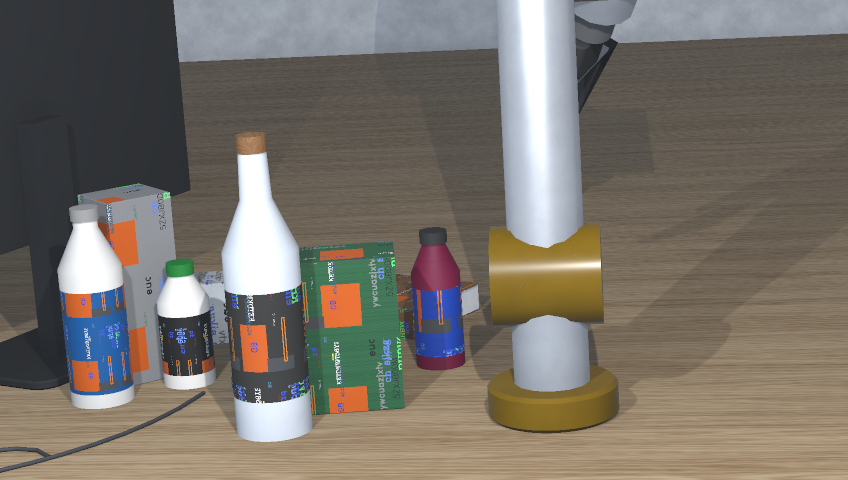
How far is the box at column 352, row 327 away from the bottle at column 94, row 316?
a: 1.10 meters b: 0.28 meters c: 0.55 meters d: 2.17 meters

b

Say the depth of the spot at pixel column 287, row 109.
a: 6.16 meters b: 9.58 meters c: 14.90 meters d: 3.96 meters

d

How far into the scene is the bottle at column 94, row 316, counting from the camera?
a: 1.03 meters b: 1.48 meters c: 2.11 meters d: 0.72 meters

c

